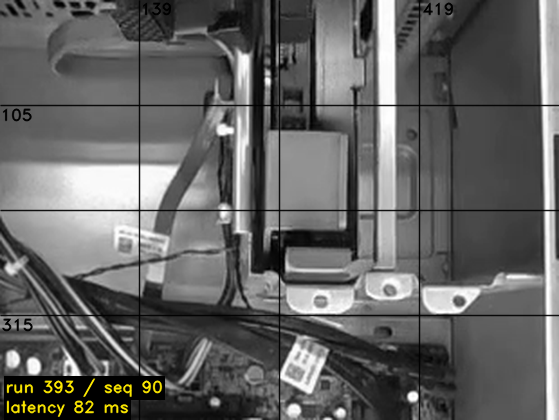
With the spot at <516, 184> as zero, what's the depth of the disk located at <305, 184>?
-6.8cm.
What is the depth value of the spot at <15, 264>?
26.1cm.
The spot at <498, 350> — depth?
26.2cm.
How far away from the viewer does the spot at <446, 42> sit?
33.7cm.
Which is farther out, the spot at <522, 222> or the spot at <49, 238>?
The spot at <49, 238>.
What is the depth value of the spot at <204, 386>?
31.1cm.
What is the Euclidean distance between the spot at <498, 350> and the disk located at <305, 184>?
12.0cm.
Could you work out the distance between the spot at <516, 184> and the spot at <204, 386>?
15.6cm.
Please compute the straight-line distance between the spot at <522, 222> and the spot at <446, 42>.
11.8cm.
